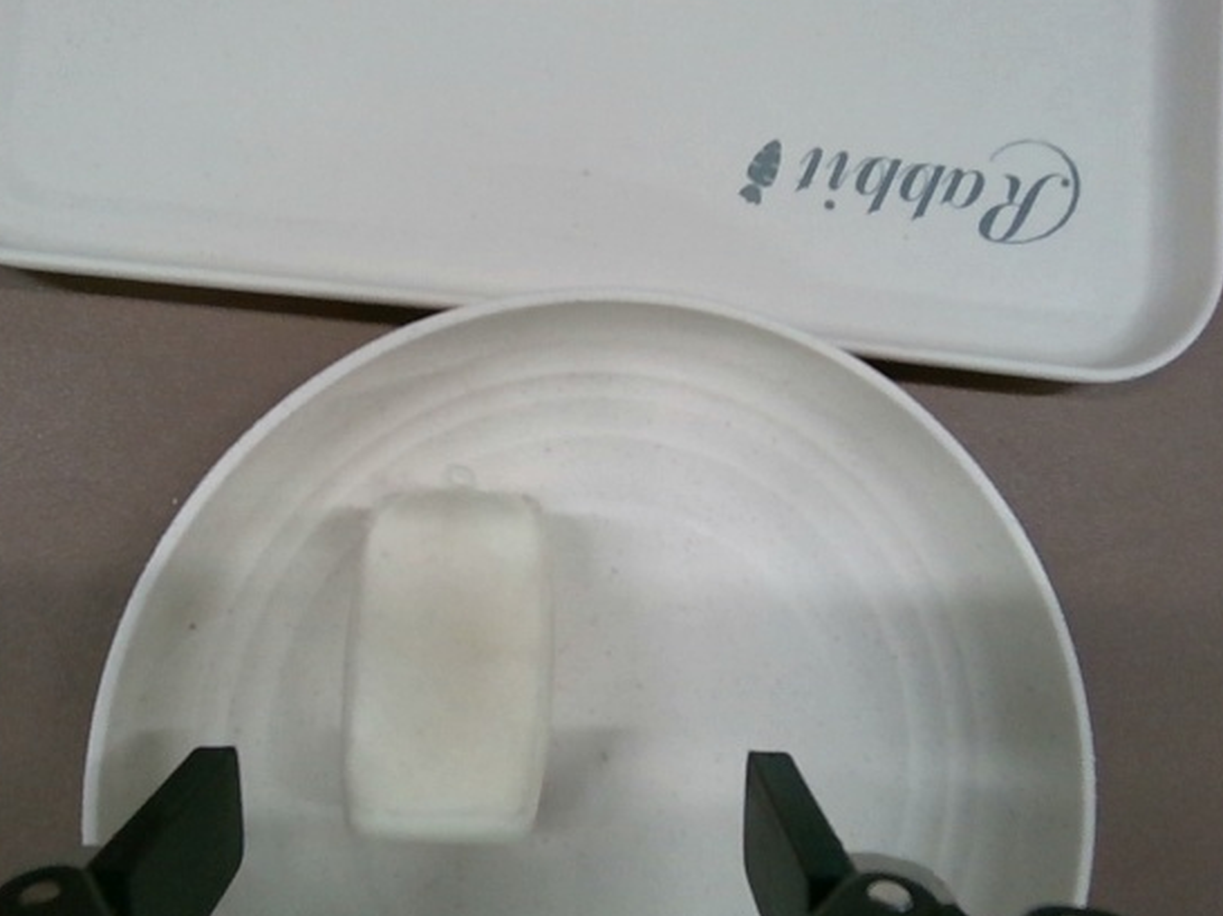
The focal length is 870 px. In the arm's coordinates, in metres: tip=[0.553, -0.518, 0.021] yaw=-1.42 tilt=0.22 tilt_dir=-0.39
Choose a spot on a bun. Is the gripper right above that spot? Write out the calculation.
Bun: pixel (453, 661)
Going straight down, the gripper lands at: (492, 803)
Error right in the image ≈ -0.007 m
Error up in the image ≈ 0.028 m
Image right, in the arm's axes = (cos(yaw), sin(yaw)) = (cos(-1.42), sin(-1.42)) = (0.150, -0.989)
Image up, in the arm's axes = (-sin(yaw), cos(yaw)) = (0.989, 0.150)
Move = error right × image right + error up × image up = -0.007 × (0.150, -0.989) + 0.028 × (0.989, 0.150) = (0.027, 0.011) m
New position = tip + move = (0.553, -0.518) + (0.027, 0.011) = (0.580, -0.507) m
Length of the move = √(0.027² + 0.011²) = 0.029 m
Lined up (within 0.02 m)? 0.029 ≥ 0.02, so no
